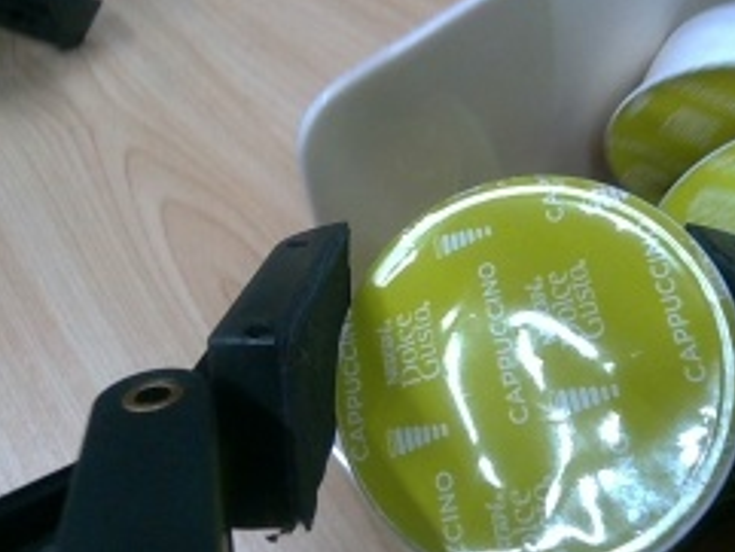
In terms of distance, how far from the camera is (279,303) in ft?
0.26

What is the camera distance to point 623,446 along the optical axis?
7.5 cm

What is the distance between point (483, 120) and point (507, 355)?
58 millimetres

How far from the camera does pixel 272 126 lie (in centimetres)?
24.3

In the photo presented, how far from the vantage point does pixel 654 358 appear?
0.250ft

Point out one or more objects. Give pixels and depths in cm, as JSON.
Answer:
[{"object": "yellow-green capsule", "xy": [541, 376], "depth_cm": 8.0}]

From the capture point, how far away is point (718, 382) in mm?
73

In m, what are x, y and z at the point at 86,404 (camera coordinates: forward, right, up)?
(0.200, -0.078, -0.036)

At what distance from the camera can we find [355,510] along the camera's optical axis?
0.577 feet

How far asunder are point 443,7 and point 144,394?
23.3 cm

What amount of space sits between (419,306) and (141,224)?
163mm

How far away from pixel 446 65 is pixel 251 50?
6.89 inches

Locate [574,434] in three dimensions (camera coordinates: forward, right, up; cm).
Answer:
(7.7, 2.5, -1.9)

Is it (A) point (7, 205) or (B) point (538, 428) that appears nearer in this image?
(B) point (538, 428)

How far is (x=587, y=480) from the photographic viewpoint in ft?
0.25

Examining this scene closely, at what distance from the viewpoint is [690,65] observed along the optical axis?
12.3 cm

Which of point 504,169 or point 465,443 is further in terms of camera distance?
point 504,169
